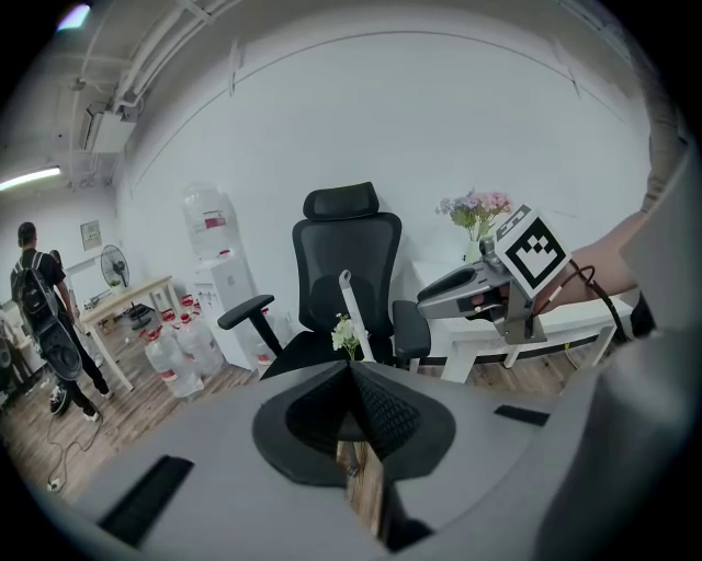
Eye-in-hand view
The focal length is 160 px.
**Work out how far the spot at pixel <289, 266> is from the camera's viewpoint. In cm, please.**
102.6 centimeters, roughly.

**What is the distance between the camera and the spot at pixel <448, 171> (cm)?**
The depth is 63.6 centimeters.

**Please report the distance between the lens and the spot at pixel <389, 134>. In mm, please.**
Estimated at 624 millimeters.

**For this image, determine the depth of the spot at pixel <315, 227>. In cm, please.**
The camera is 79.5 centimeters from the spot at pixel <315, 227>.

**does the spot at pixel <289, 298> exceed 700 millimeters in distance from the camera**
Yes.

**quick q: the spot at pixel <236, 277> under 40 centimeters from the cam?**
No.

